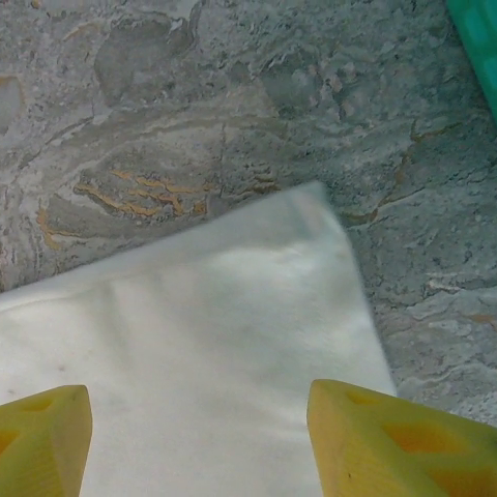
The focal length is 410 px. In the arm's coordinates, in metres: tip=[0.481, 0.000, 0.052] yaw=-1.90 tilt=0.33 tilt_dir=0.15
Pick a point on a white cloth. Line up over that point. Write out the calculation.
White cloth: pixel (197, 335)
Going straight down, the gripper lands at: (215, 345)
Error right in the image ≈ -0.006 m
Error up in the image ≈ 0.003 m
Image right, in the arm's axes = (cos(yaw), sin(yaw)) = (cos(-1.90), sin(-1.90)) = (-0.323, -0.946)
Image up, in the arm's axes = (-sin(yaw), cos(yaw)) = (0.946, -0.323)
Move = error right × image right + error up × image up = -0.006 × (-0.323, -0.946) + 0.003 × (0.946, -0.323) = (0.005, 0.005) m
Goal = tip + move = (0.481, 0.000) + (0.005, 0.005) = (0.486, 0.005) m
Distance to move = √(0.005² + 0.005²) = 0.007 m
Already lined up (within 0.02 m)? 0.007 < 0.02, so yes
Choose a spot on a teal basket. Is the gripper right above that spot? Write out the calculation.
Teal basket: pixel (489, 25)
Going straight down, the gripper lands at: (215, 345)
Error right in the image ≈ 0.065 m
Error up in the image ≈ 0.083 m
Image right, in the arm's axes = (cos(yaw), sin(yaw)) = (cos(-1.90), sin(-1.90)) = (-0.323, -0.946)
Image up, in the arm's axes = (-sin(yaw), cos(yaw)) = (0.946, -0.323)
Move = error right × image right + error up × image up = 0.065 × (-0.323, -0.946) + 0.083 × (0.946, -0.323) = (0.058, -0.088) m
Goal = tip + move = (0.481, 0.000) + (0.058, -0.088) = (0.539, -0.088) m
Distance to move = √(0.058² + (-0.088)²) = 0.105 m
Lined up (within 0.02 m)? 0.105 ≥ 0.02, so no
